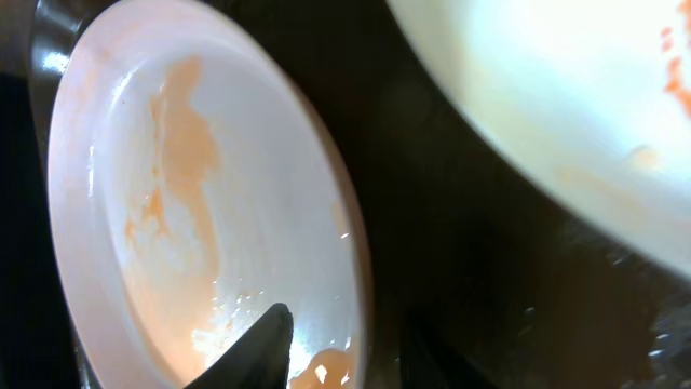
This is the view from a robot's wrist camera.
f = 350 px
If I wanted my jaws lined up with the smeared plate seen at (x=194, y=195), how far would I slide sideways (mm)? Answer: 58 mm to the left
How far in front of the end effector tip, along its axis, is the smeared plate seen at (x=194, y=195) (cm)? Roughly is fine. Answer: 5 cm
